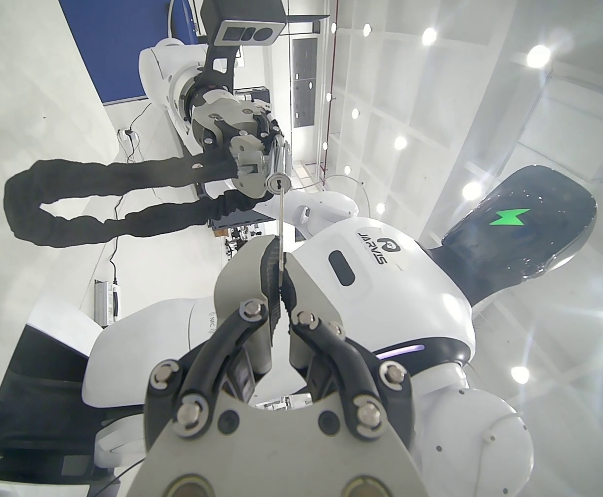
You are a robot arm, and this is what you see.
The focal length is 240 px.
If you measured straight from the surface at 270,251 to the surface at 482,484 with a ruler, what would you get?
About 323 mm, straight-line.

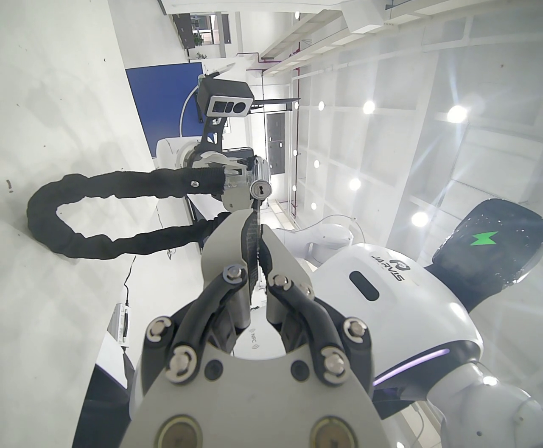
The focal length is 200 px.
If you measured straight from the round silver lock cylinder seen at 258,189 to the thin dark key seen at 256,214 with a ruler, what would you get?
About 38 mm, straight-line.

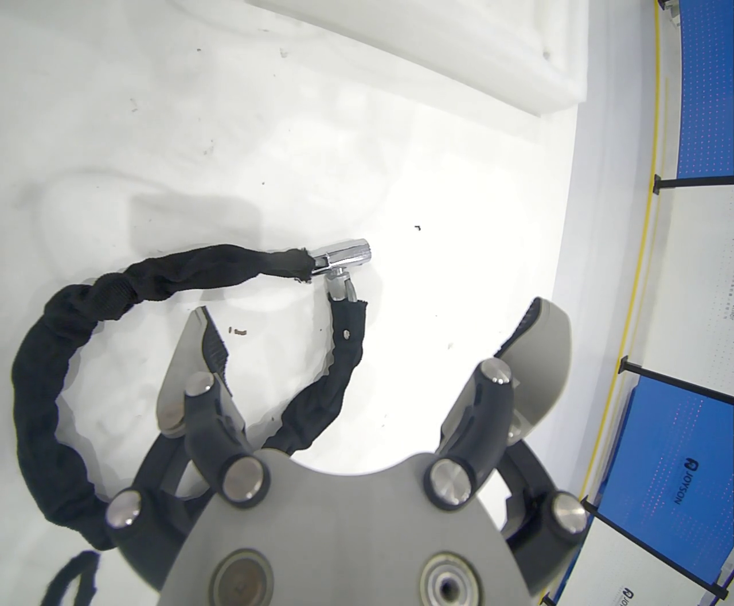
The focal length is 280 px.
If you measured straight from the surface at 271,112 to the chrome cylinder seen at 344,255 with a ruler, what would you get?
About 102 mm, straight-line.

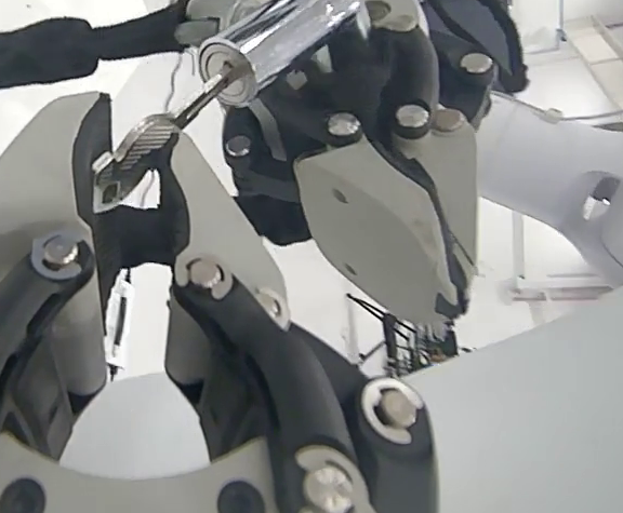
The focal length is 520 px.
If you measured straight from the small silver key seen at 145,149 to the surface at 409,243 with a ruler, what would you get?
About 64 mm, straight-line.

